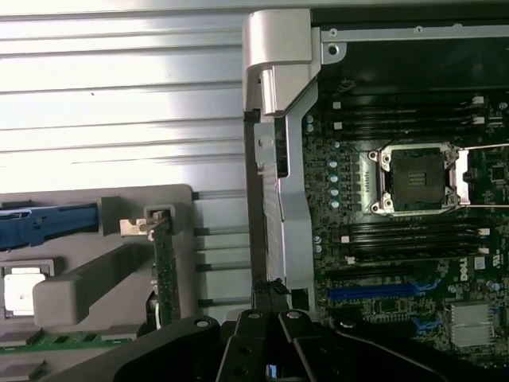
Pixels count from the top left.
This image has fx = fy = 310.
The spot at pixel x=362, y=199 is 17 millimeters above the work surface.
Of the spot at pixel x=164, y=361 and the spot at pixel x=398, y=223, the spot at pixel x=398, y=223 is lower.
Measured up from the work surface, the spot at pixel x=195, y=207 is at 0 millimeters.
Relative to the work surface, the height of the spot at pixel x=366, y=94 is 20 millimeters.
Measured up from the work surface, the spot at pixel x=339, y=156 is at 18 millimeters.
